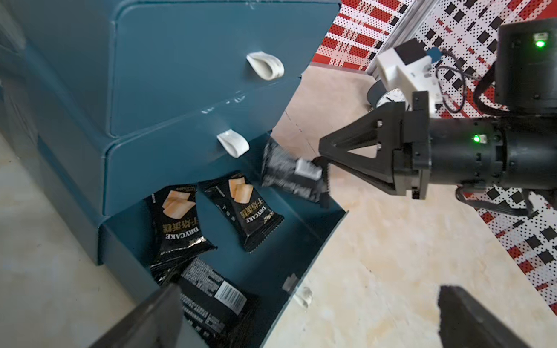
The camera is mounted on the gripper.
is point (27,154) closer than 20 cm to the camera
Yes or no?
no
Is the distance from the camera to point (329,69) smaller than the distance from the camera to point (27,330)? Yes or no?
no
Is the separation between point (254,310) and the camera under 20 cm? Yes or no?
no
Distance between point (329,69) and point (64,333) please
61.6 cm
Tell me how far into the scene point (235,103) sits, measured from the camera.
21.9 cm
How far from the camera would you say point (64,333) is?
23.4 cm
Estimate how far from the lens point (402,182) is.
23.6 cm
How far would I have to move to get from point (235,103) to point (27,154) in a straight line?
17.5 cm
